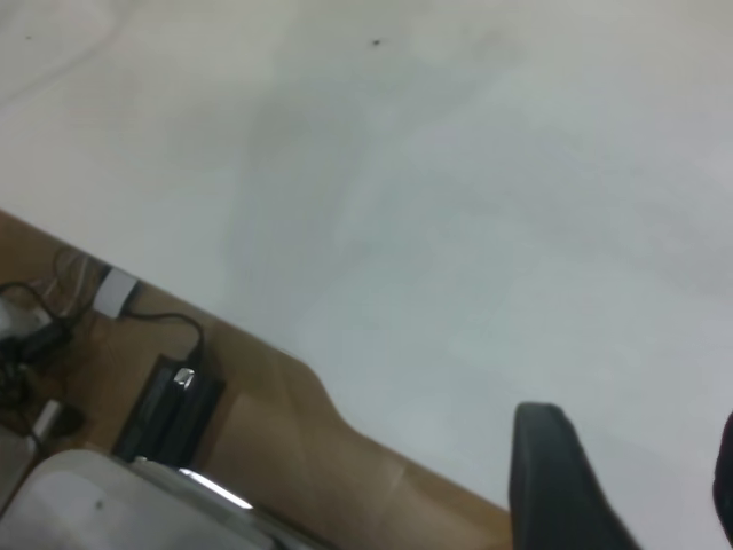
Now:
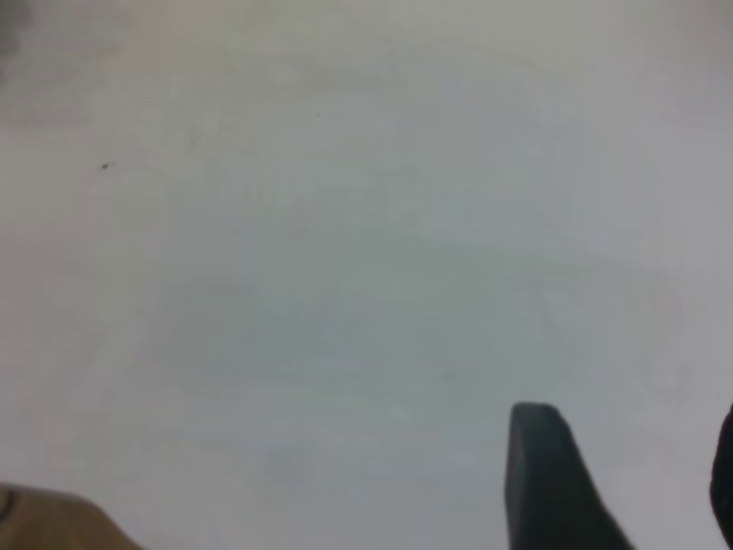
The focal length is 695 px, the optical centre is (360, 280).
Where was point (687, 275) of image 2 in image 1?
out of view
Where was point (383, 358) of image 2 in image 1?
[603, 316]
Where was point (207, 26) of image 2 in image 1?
out of view
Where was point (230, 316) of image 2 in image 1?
[459, 234]
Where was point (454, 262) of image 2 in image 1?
[712, 231]
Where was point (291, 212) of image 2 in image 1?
[545, 134]
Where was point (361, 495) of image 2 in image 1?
hidden
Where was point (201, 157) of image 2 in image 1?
[465, 52]
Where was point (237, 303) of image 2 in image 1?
[468, 221]
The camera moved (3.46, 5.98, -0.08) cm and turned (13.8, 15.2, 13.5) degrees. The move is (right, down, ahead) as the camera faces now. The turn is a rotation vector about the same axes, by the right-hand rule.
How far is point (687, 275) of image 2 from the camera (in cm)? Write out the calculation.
Same point in image 1: out of view, so can't triangulate
Depth: about 50.5 cm
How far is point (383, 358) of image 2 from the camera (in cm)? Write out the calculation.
Same point in image 1: (603, 316)
Lens distortion: small
With the camera's turn undone = (603, 316) rotated by (-13.8, -15.2, -13.5) degrees = (436, 446)
Parallax in y = 446 - 358 = 88 px
Pixels from centre = 446 - 280 = 166 px
Depth = (focal length * move down - pixels from centre * move ahead) / parallax = (695 * 5.98 - 166 * (-0.08)) / 88 = (4156.1 - (-13.28)) / 88 = 4169.38 / 88 = 47.4 cm
